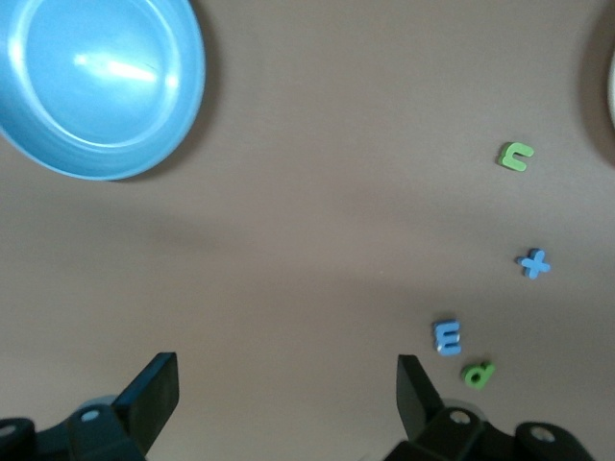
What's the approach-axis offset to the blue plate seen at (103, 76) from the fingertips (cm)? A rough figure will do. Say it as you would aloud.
eighteen centimetres
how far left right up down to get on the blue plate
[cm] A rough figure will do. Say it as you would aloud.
seventeen centimetres left, nineteen centimetres up
